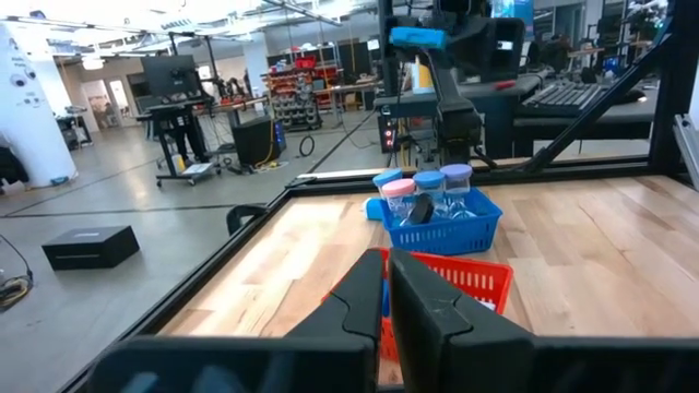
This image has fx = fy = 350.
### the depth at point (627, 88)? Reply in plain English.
The camera is 0.608 m from point (627, 88).

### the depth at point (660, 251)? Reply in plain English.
The camera is 0.420 m from point (660, 251).

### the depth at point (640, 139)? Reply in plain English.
The camera is 0.831 m from point (640, 139).

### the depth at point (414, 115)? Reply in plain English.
The camera is 1.082 m from point (414, 115).

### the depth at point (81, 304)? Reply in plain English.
The camera is 2.035 m from point (81, 304).

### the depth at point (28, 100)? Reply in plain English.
The camera is 4.562 m from point (28, 100).

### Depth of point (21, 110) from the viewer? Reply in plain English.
Looks like 4.499 m.

